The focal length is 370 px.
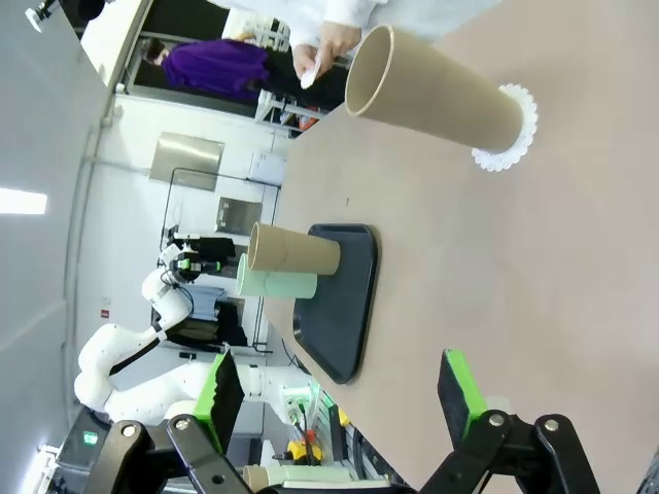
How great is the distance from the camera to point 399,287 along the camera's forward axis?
493mm

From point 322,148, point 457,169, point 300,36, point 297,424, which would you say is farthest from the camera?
point 297,424

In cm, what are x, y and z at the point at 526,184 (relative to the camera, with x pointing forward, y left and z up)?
(31.0, -17.6, 6.7)

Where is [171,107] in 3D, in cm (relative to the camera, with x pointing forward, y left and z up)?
(403.2, 200.7, 183.4)

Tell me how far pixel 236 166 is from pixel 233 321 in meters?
1.87

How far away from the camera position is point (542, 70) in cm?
29.2

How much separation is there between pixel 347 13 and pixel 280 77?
1.90 meters

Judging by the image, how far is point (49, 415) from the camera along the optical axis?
299.7 centimetres

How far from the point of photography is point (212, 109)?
4.20 m

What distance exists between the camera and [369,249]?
0.56 meters

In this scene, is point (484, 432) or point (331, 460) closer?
point (484, 432)

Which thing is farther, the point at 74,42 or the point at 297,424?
the point at 74,42

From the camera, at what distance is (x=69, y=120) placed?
284.8cm

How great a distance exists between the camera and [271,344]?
437.0 centimetres

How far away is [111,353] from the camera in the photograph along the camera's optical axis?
952 mm

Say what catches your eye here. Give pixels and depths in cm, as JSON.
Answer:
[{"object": "tan matte tapered tumbler", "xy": [438, 98], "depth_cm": 27.6}, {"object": "lacy white round coaster", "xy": [512, 153], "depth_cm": 32.8}]

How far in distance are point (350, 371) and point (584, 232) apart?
40.8 cm

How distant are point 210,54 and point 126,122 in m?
2.56
